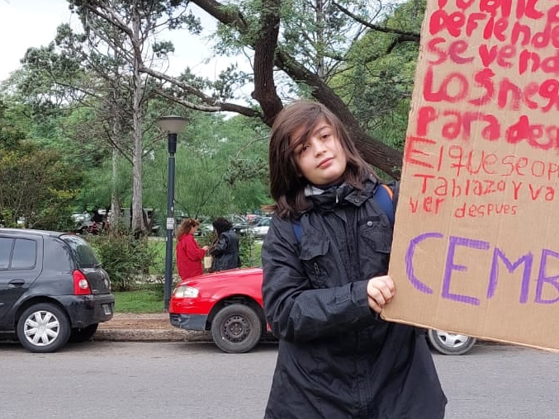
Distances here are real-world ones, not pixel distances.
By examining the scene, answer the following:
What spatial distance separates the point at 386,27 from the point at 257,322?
7340 mm

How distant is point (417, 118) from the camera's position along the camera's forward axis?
2.68 metres

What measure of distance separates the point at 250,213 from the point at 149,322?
1843 centimetres

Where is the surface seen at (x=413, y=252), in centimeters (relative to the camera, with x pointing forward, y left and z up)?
(254, -38, -12)

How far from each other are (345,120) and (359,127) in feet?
2.83

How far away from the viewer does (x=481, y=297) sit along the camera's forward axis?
257cm

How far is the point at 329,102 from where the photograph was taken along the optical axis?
14.7 metres

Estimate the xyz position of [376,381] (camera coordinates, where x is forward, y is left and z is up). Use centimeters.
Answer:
(255, -28, -49)

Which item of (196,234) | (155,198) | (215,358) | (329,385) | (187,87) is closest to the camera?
(329,385)

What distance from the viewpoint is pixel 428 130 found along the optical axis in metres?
2.67

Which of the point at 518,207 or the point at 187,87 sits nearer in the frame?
the point at 518,207

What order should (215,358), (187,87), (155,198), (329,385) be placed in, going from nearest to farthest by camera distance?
(329,385)
(215,358)
(187,87)
(155,198)

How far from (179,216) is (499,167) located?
104 feet

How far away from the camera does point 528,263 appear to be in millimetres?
2576

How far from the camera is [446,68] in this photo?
268cm

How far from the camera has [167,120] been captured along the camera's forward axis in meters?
14.8

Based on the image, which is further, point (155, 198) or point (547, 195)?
point (155, 198)

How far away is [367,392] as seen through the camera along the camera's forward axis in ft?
8.34

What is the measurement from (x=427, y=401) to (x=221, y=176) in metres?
31.4

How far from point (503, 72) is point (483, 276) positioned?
24.1 inches

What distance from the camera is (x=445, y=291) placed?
99.7 inches

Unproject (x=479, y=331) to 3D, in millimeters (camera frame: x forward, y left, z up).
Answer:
(2538, -569, -349)

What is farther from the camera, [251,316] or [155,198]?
[155,198]
